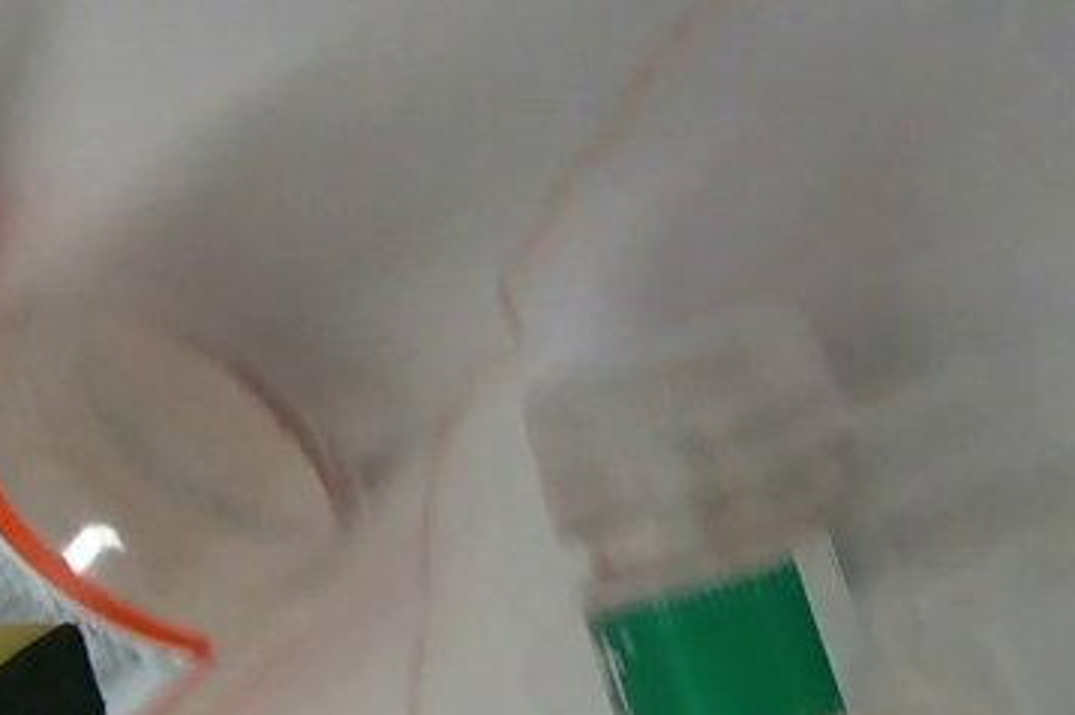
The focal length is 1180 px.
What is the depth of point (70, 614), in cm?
13.6
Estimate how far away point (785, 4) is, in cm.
18.5
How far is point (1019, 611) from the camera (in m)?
0.169
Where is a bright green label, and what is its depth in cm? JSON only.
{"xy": [716, 671], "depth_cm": 13.1}
